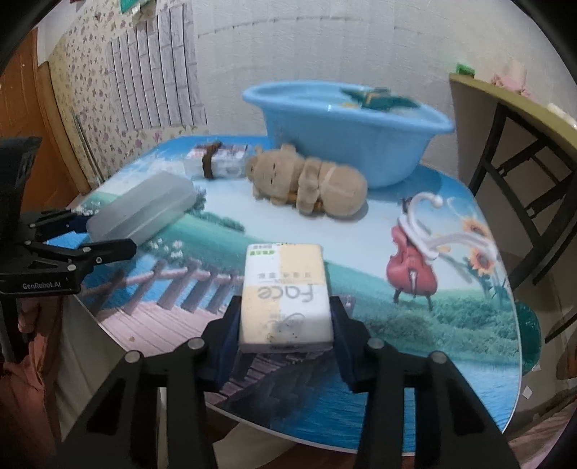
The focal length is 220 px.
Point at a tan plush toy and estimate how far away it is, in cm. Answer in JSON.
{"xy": [315, 184], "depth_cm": 17.1}
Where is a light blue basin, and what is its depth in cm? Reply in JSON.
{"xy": [305, 114], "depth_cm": 14.6}
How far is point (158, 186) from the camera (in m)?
0.19
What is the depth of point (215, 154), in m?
0.23
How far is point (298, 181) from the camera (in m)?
0.17
